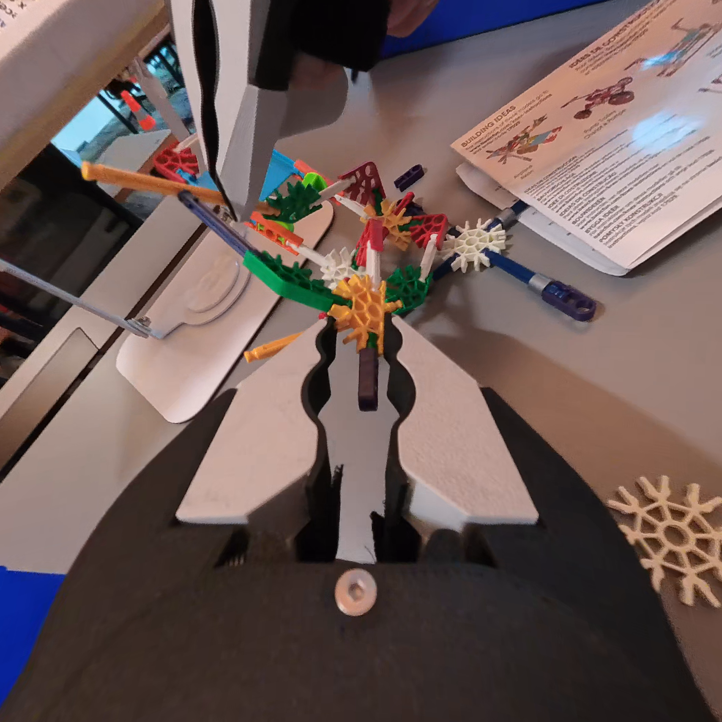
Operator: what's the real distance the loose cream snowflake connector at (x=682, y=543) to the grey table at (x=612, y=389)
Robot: About 57 mm
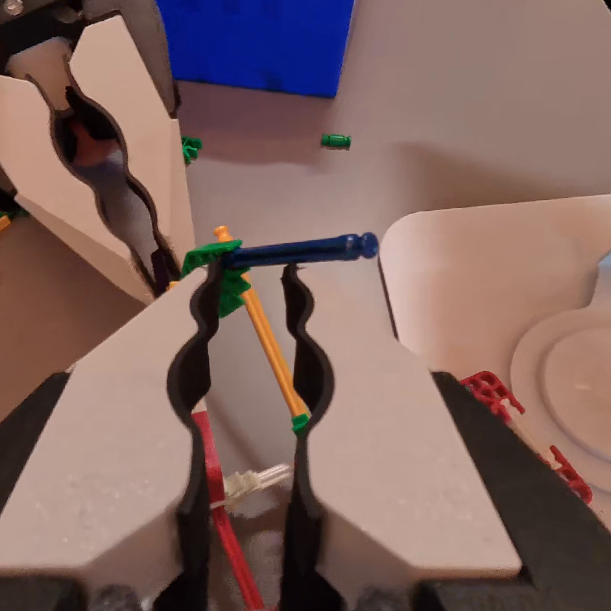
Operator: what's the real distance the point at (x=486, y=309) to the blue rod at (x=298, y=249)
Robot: About 158 mm
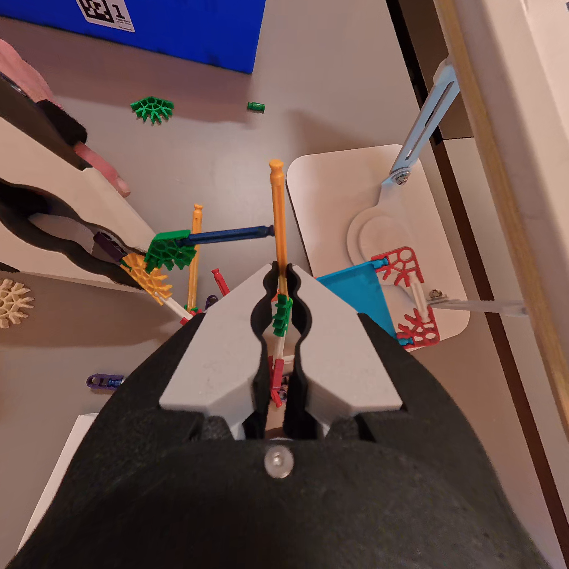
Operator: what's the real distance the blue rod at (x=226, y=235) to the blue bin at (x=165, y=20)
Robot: About 239 mm
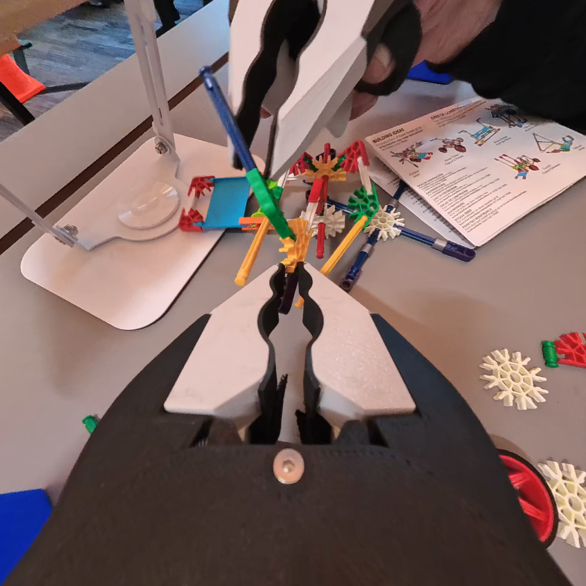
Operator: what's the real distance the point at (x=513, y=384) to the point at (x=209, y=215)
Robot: About 267 mm
